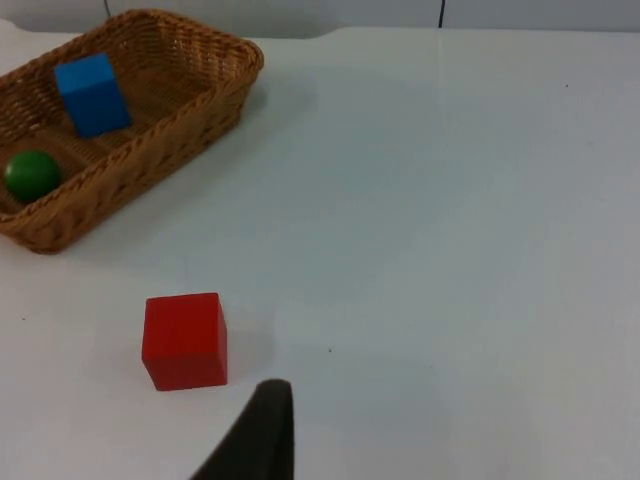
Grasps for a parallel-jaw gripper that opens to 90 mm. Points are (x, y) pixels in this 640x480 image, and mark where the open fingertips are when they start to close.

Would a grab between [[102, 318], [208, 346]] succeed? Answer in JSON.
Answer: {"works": false, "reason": "finger_hits_object"}

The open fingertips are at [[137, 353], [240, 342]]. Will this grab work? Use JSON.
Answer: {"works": true}

